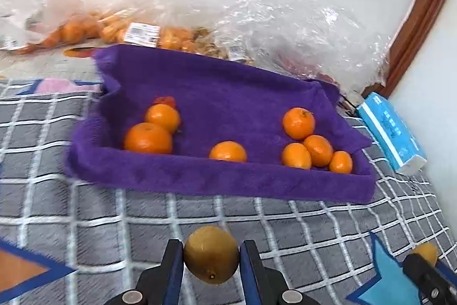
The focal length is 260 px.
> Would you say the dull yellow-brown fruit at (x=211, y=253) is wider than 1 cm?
yes
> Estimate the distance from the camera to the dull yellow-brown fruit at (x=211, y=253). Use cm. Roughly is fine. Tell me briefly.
It's roughly 11 cm from the lens.
